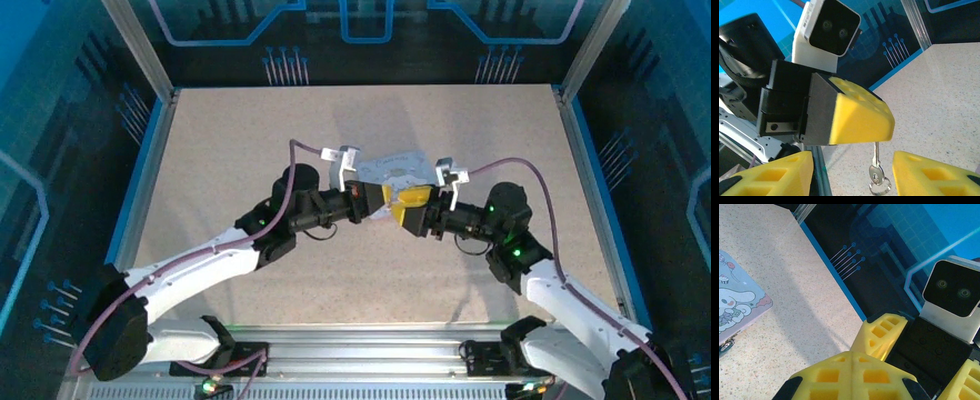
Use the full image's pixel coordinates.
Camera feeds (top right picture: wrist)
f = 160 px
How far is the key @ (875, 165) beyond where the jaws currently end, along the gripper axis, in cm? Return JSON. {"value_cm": 0.8}
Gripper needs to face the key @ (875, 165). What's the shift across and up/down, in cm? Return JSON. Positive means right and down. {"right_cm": 1.6, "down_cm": 1.4}
